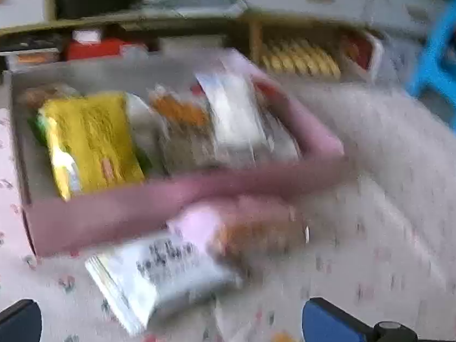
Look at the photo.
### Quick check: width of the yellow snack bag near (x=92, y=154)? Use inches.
About 2.1in, judging by the image.

